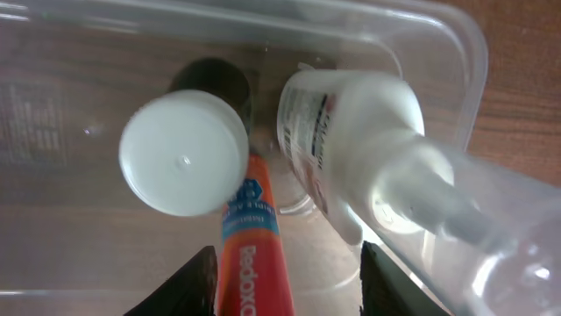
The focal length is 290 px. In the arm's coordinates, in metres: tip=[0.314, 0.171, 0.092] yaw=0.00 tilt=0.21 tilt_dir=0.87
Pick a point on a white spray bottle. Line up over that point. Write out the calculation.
White spray bottle: at (368, 149)
Going straight down, the gripper lands at: (277, 261)
Error right in the picture: about 0.024 m
Error up in the picture: about 0.040 m
Picture right, in the arm's axes = (cos(yaw), sin(yaw)) = (cos(0.00), sin(0.00)) = (1.000, 0.000)
Picture up, in the arm's axes = (-sin(yaw), cos(yaw)) = (0.000, 1.000)
Move = error right * picture right + error up * picture up = 0.024 * (1.000, 0.000) + 0.040 * (0.000, 1.000) = (0.024, 0.040) m
Target = tip + move = (0.314, 0.171) + (0.024, 0.040) = (0.338, 0.211) m
Distance to move = sqrt(0.024^2 + 0.040^2) = 0.047 m
Lined up before moving (within 0.02 m)? 0.047 >= 0.02, so no
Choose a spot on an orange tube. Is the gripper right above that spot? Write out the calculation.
Orange tube: at (255, 250)
Going straight down, the gripper lands at: (277, 261)
Error right in the picture: about -0.007 m
Error up in the picture: about 0.003 m
Picture right, in the arm's axes = (cos(yaw), sin(yaw)) = (cos(0.00), sin(0.00)) = (1.000, 0.000)
Picture up, in the arm's axes = (-sin(yaw), cos(yaw)) = (0.000, 1.000)
Move = error right * picture right + error up * picture up = -0.007 * (1.000, 0.000) + 0.003 * (0.000, 1.000) = (-0.007, 0.003) m
Target = tip + move = (0.314, 0.171) + (-0.007, 0.003) = (0.307, 0.174) m
Distance to move = sqrt((-0.007)^2 + 0.003^2) = 0.008 m
Lined up (within 0.02 m)? 0.008 < 0.02, so yes
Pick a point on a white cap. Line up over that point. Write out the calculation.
White cap: at (185, 162)
Going straight down, the gripper lands at: (277, 261)
Error right in the picture: about -0.024 m
Error up in the picture: about 0.039 m
Picture right, in the arm's axes = (cos(yaw), sin(yaw)) = (cos(0.00), sin(0.00)) = (1.000, 0.000)
Picture up, in the arm's axes = (-sin(yaw), cos(yaw)) = (0.000, 1.000)
Move = error right * picture right + error up * picture up = -0.024 * (1.000, 0.000) + 0.039 * (0.000, 1.000) = (-0.024, 0.039) m
Target = tip + move = (0.314, 0.171) + (-0.024, 0.039) = (0.290, 0.210) m
Distance to move = sqrt((-0.024)^2 + 0.039^2) = 0.046 m
Lined up before moving (within 0.02 m)? 0.046 >= 0.02, so no
